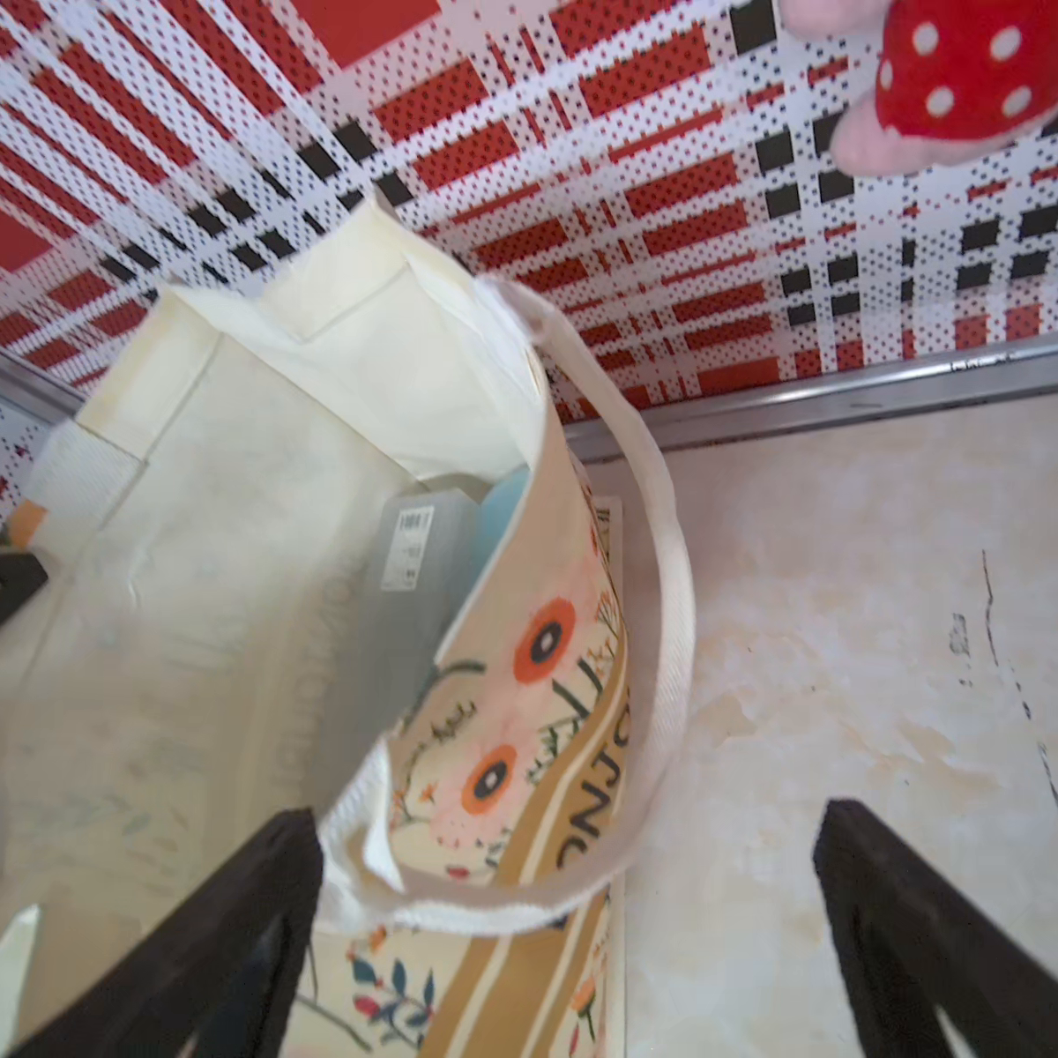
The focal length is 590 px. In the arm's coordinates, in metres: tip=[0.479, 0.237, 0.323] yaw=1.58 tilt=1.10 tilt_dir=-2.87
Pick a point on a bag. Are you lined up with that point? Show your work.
Bag: pixel (111, 743)
Where the gripper would land if it went straight down: (814, 915)
Error right in the picture ≈ -0.280 m
Error up in the picture ≈ 0.060 m
Picture right, in the arm's axes = (cos(yaw), sin(yaw)) = (cos(1.58), sin(1.58)) = (-0.009, 1.000)
Picture up, in the arm's axes = (-sin(yaw), cos(yaw)) = (-1.000, -0.009)
Move = error right * picture right + error up * picture up = -0.280 * (-0.009, 1.000) + 0.060 * (-1.000, -0.009) = (-0.057, -0.281) m
New position = tip + move = (0.479, 0.237) + (-0.057, -0.281) = (0.422, -0.044) m
Distance to move = sqrt((-0.057)^2 + (-0.281)^2) = 0.287 m
Lined up (within 0.02 m)? 0.287 >= 0.02, so no
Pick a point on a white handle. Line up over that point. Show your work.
White handle: pixel (423, 901)
Where the gripper would land if it went straight down: (814, 915)
Error right in the picture ≈ -0.057 m
Error up in the picture ≈ -0.003 m
Picture right, in the arm's axes = (cos(yaw), sin(yaw)) = (cos(1.58), sin(1.58)) = (-0.009, 1.000)
Picture up, in the arm's axes = (-sin(yaw), cos(yaw)) = (-1.000, -0.009)
Move = error right * picture right + error up * picture up = -0.057 * (-0.009, 1.000) + (-0.003) * (-1.000, -0.009) = (0.004, -0.057) m
New position = tip + move = (0.479, 0.237) + (0.004, -0.057) = (0.483, 0.180) m
Distance to move = sqrt(0.004^2 + (-0.057)^2) = 0.057 m
Lined up to begin with (within 0.02 m)? 0.057 >= 0.02, so no
